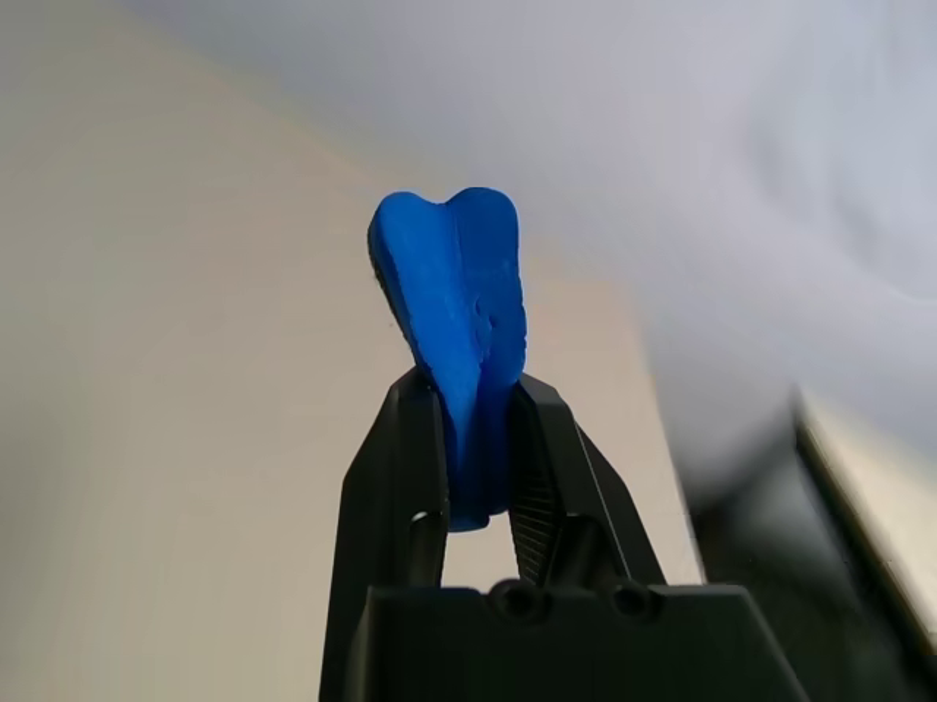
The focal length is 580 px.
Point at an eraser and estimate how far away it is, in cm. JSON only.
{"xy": [457, 313], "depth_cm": 12.3}
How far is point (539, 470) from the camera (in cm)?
10.1
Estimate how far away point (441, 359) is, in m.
0.119
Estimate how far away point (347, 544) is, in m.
0.082
